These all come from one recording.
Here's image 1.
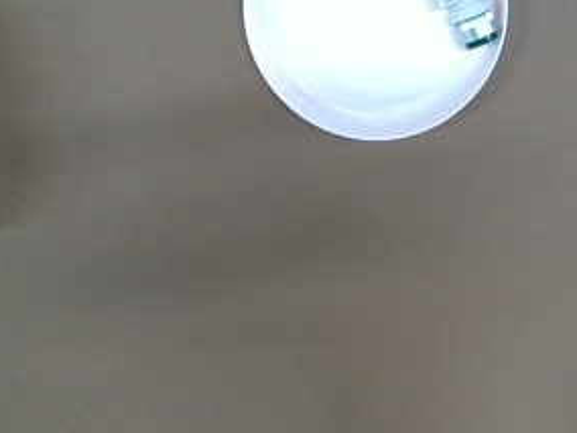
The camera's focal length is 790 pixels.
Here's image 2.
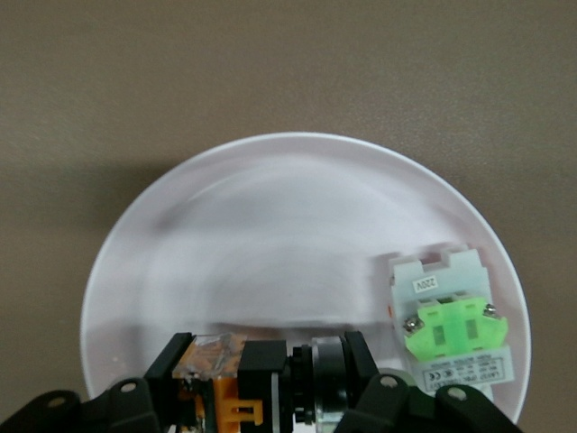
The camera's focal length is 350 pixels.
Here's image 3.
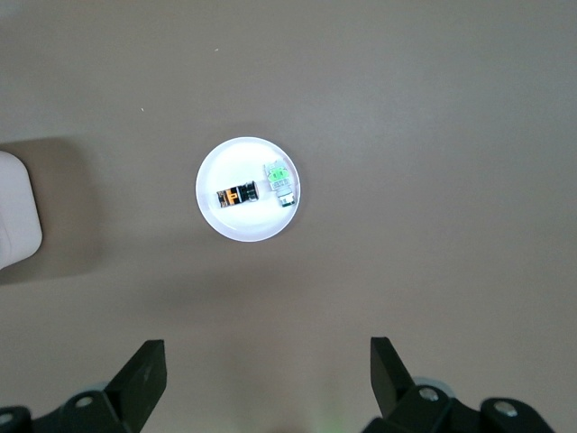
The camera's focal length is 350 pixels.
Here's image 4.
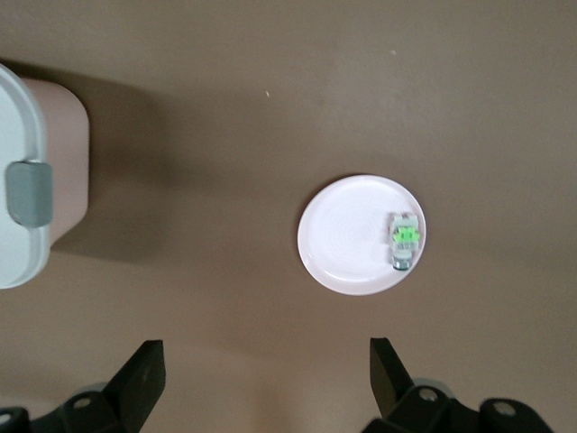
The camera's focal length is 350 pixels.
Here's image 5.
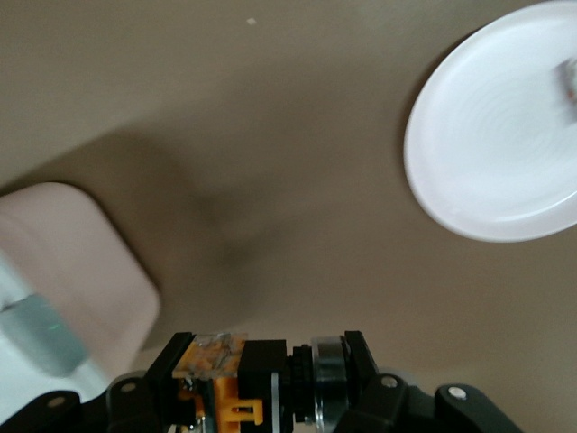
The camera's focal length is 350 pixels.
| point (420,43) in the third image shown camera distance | 59.1 centimeters |
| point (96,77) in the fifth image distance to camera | 31.2 centimeters |
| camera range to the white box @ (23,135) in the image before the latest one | 31.7 centimeters |
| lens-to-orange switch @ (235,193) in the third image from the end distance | 60.2 centimeters |
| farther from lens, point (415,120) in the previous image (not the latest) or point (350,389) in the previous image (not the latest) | Point (350,389) in the previous image (not the latest) |
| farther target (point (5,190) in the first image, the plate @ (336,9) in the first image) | Point (5,190) in the first image |
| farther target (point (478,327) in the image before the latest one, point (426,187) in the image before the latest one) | Point (478,327) in the image before the latest one |
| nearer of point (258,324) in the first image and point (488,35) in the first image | Point (488,35) in the first image |
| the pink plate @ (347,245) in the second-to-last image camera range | 51.9 centimeters |
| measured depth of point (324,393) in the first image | 65.7 centimeters |
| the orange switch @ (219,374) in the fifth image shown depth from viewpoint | 11.8 centimeters |
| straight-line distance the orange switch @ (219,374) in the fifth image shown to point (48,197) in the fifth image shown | 29.8 centimeters |
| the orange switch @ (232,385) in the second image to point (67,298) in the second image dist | 9.9 centimeters |
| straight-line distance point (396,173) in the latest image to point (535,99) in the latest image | 11.9 centimeters |
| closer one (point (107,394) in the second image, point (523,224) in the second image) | Point (107,394) in the second image |
